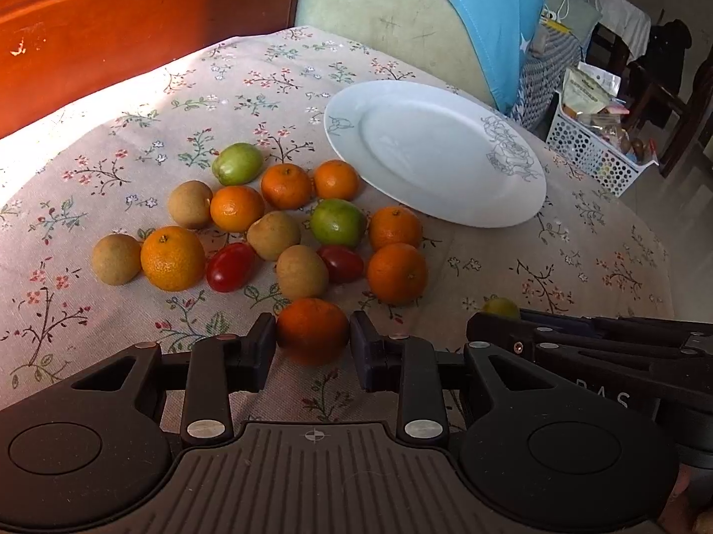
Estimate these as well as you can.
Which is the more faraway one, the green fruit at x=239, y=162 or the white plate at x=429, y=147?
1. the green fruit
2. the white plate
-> 2
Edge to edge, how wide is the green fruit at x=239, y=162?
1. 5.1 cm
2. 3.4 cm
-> 2
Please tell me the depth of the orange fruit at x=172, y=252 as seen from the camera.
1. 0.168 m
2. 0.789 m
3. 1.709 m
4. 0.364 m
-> 1
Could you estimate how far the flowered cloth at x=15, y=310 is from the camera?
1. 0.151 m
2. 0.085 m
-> 1
